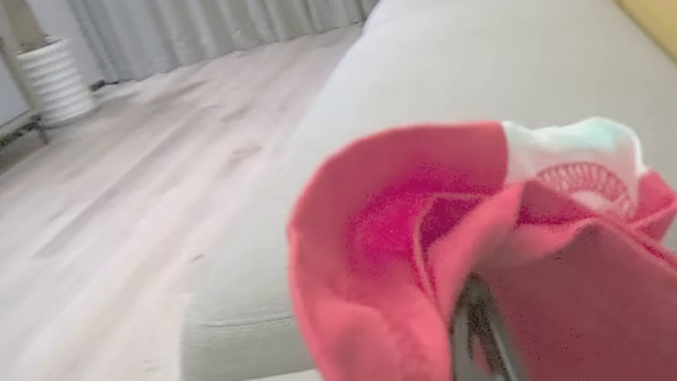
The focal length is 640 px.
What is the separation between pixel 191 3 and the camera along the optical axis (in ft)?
12.47

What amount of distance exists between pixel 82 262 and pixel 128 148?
96.6cm

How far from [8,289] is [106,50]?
2.58m

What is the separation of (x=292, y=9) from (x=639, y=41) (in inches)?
118.63

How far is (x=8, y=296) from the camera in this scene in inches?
65.09

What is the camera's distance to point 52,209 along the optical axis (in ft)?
7.20

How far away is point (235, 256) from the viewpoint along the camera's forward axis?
24.68 inches

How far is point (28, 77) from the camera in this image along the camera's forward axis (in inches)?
125.01

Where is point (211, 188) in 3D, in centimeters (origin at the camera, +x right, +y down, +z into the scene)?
(-35.3, -0.1, 190.3)

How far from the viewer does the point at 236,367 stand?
1.796ft

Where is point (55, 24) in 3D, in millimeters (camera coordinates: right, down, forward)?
(-1512, -889, 3791)

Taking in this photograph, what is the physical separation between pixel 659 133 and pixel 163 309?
1053 millimetres

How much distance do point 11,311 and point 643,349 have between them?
5.509 ft

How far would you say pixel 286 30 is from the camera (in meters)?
3.75

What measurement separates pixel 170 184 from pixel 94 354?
855mm

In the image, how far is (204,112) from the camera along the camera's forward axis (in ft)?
9.05

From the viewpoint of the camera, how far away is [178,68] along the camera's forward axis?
394.1 cm

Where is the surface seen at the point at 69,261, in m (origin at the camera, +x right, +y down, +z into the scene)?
(-0.677, 0.186, 1.735)
